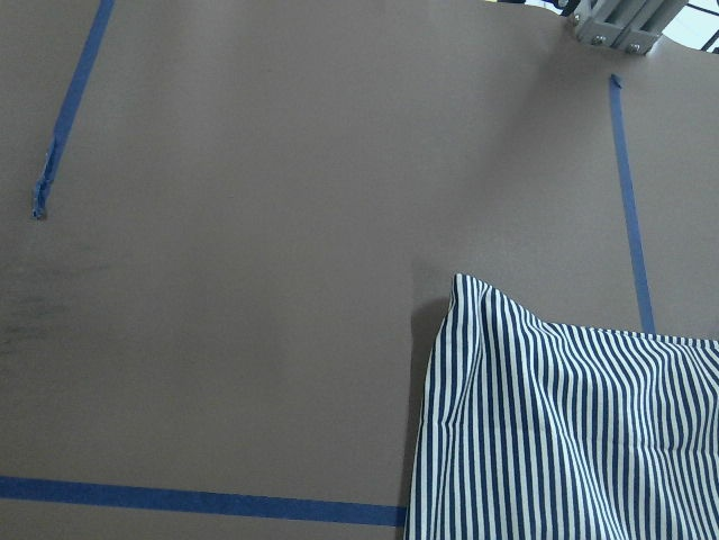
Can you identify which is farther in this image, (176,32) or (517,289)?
(176,32)

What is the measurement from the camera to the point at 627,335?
0.350 m

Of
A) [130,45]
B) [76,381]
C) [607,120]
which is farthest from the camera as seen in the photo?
[607,120]

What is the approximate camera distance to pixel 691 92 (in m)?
0.447

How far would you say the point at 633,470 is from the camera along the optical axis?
31.3 cm

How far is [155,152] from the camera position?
0.337 meters

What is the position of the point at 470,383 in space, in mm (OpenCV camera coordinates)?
(66, 65, 311)

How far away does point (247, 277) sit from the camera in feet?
1.041

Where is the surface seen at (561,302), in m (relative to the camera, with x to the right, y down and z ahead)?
(0.135, 0.019, 0.351)

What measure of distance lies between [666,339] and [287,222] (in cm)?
26.7

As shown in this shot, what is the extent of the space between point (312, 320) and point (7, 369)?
165mm

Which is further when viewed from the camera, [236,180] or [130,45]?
[130,45]

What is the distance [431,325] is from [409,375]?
1.39 inches

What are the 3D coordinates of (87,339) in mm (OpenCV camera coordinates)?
(-151, 36, 288)

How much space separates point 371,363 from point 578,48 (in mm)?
329

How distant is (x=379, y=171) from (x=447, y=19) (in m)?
0.163

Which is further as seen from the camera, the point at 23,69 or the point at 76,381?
the point at 23,69

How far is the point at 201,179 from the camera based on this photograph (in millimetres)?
336

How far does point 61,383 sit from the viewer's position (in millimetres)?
277

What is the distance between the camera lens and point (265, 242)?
1.076 ft

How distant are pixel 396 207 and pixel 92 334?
0.657ft

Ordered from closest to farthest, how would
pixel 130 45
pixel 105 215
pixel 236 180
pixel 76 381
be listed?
pixel 76 381 → pixel 105 215 → pixel 236 180 → pixel 130 45

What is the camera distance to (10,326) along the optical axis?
283 mm
